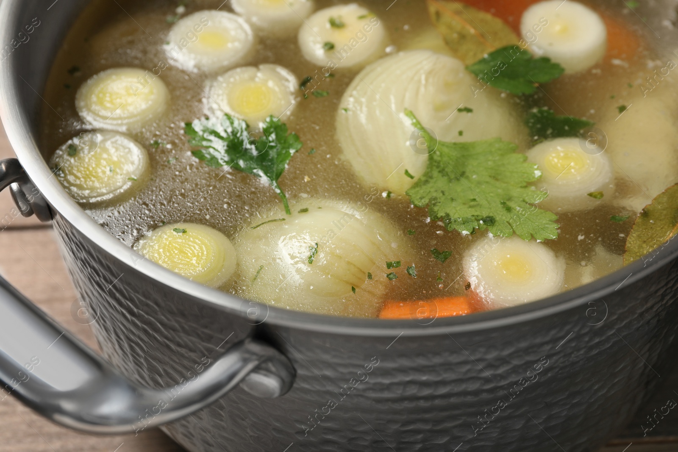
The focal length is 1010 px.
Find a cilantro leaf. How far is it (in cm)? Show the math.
Pixel: (481, 189)
Endpoints: (405, 113), (557, 226)
Apparent size = sqrt((557 - 405)^2 + (226 - 113)^2) = 189 px
Real size ≈ 5.4 cm
Depth = focal length * real size / apparent size = 1010 * 5.4 / 189 = 28.9 cm
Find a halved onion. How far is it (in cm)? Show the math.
Pixel: (432, 107)
Endpoints: (337, 134), (507, 96)
Apparent size = sqrt((507 - 337)^2 + (134 - 96)^2) = 174 px
Real size ≈ 5.2 cm
Depth = focal length * real size / apparent size = 1010 * 5.2 / 174 = 30.2 cm
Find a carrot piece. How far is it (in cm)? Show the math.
Pixel: (427, 308)
Endpoints: (379, 313), (473, 306)
Apparent size = sqrt((473 - 379)^2 + (313 - 306)^2) = 94 px
Real size ≈ 2.5 cm
Depth = focal length * real size / apparent size = 1010 * 2.5 / 94 = 26.9 cm
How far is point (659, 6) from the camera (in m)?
0.346
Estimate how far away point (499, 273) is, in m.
0.273
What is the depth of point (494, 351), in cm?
23.2
